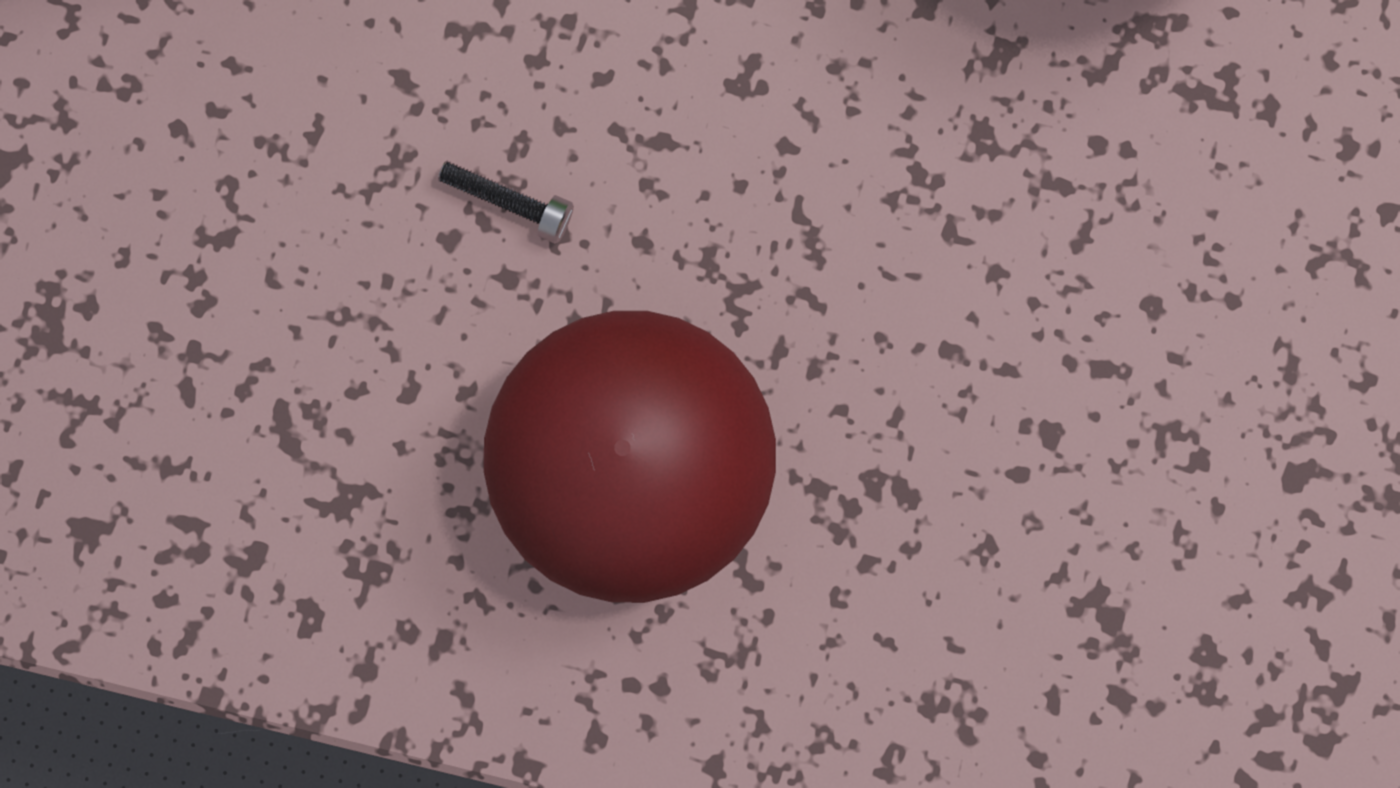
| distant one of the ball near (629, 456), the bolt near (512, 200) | The bolt. |
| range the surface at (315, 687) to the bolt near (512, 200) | 11 centimetres. |
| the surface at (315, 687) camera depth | 36 centimetres. |
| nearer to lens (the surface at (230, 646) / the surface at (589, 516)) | The surface at (589, 516). |
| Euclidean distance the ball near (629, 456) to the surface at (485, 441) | 4 centimetres. |
